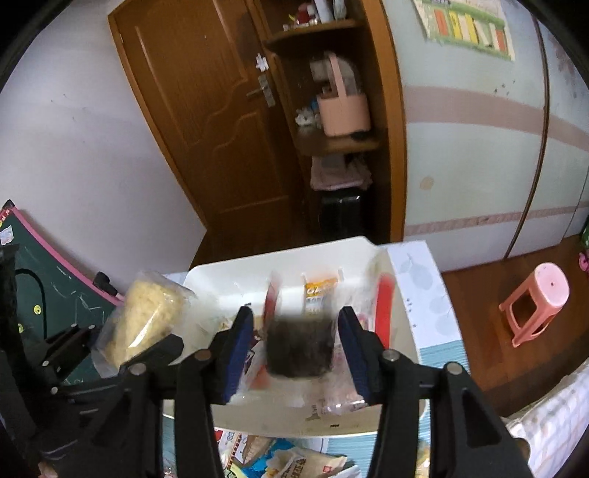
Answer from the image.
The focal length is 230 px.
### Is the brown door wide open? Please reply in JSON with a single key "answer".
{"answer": "no"}

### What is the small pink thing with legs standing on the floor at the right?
It is a small pink stool.

### Would you say the spot located at (x=300, y=348) sits under 20 cm away from the camera?
Yes.

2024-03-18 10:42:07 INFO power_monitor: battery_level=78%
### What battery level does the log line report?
78%

### Now find how far pixel (x=438, y=343) is from the spot located at (x=300, y=348). (in centimeters) Reply in plain English.
Taking depth into account, the spot located at (x=300, y=348) and pixel (x=438, y=343) are 25.4 cm apart.

### Depth to pixel (x=422, y=247), please. (in centimeters) Reply in plain English.
Pixel (x=422, y=247) lies at roughly 36.4 cm from the camera.

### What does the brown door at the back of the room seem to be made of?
It seems to be made of wood.

### Tell me if pixel (x=274, y=147) is nearer to the camera than 260 cm.
Yes.

